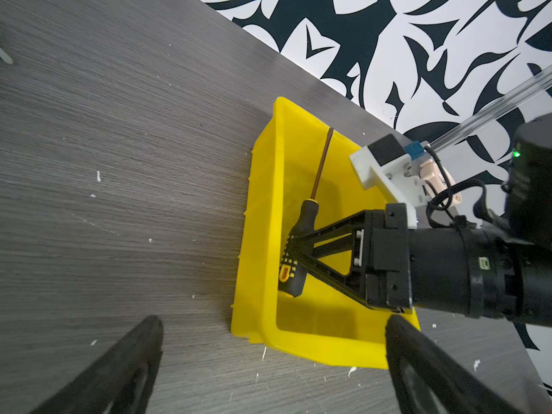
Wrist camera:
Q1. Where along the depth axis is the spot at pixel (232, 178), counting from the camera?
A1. roughly 27.6 cm

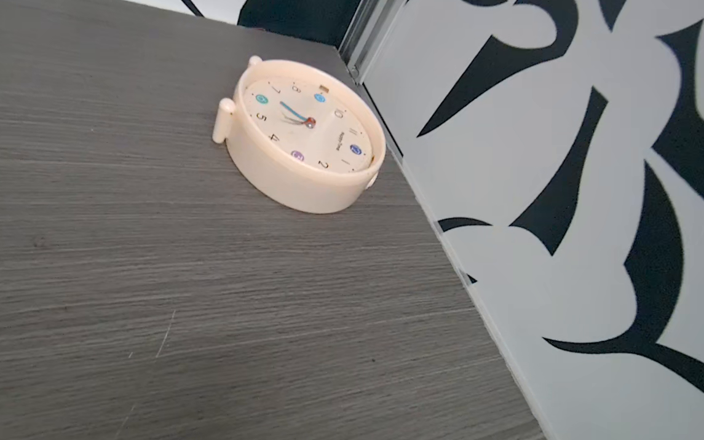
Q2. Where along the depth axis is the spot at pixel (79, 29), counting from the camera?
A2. roughly 31.2 cm

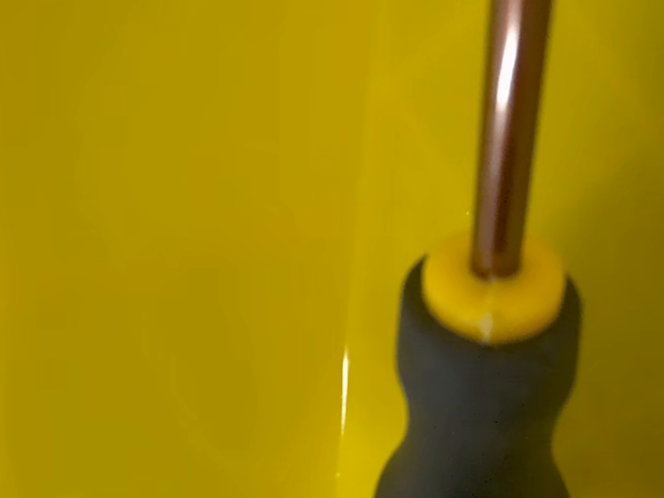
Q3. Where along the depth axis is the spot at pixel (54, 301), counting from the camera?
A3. roughly 8.3 cm

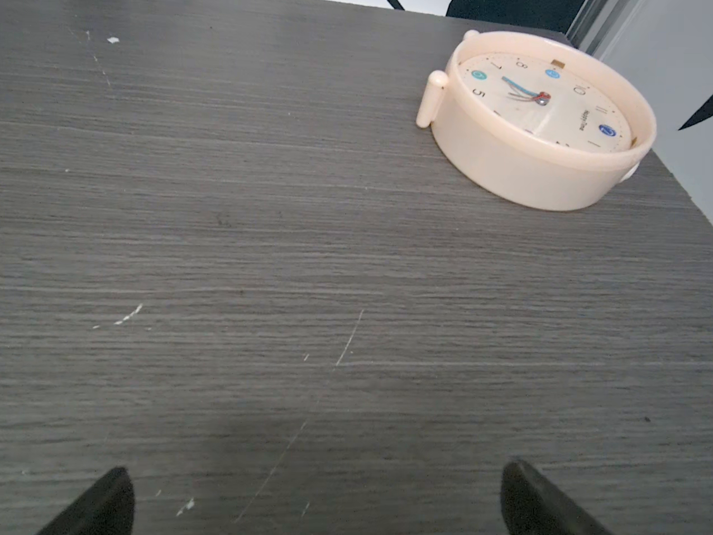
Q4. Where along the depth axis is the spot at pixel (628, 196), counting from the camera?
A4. roughly 25.8 cm

